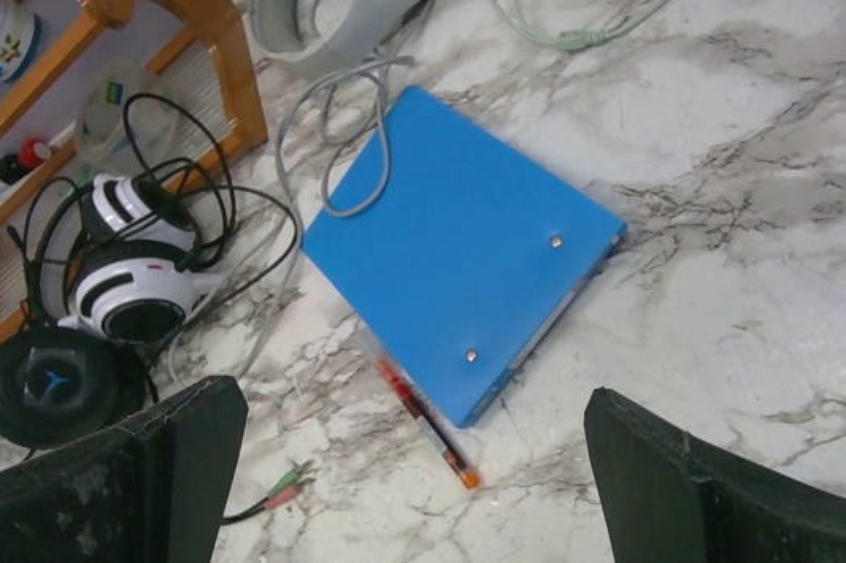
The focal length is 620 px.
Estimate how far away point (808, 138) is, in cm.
33.4
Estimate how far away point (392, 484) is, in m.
0.431
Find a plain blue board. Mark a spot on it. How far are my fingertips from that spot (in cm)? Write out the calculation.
Where the fingertips would meet: pixel (404, 405), depth ≈ 14.9 cm
Plain blue board: pixel (449, 267), depth ≈ 42.2 cm
Forward = object depth - fingertip depth = 42.2 - 14.9 = 27.3 cm
Right of the fingertips ≈ 2.0 cm
Down from the fingertips ≈ -5.7 cm
Distance = √(forward² + right² + down²) = √(27.3² + 2.0² + (-5.7)²) = 28.0 cm
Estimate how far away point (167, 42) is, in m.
0.671
